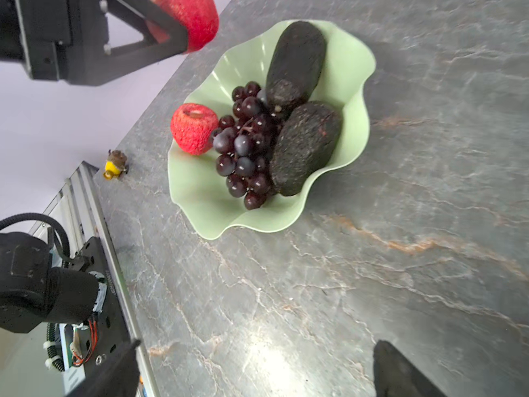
How far does the arm still need to advance before the fingertips are even with the pale green wavy fruit bowl seen at <349, 56> in mm? Reply in plain English.
=> Roughly 205 mm ahead of the tips.
What's the range from the camera to the red apple seen at <193, 128> in mm? Reply in plain English.
=> Around 287 mm.
Left or right: where is the red apple seen at <193, 128> relative to the jaws? Reply in plain English.
=> Left!
What two moves in the plane perpendicular to the gripper's axis would put the TCP in line with the pale green wavy fruit bowl seen at <349, 56> in mm? Reply in plain English.
=> Slide 88 mm right and 86 mm up.
in gripper-cam coordinates, is the red apple seen at <193, 128> an up move or a down move? Reply in plain English.
=> Head up to aim at the red apple seen at <193, 128>.
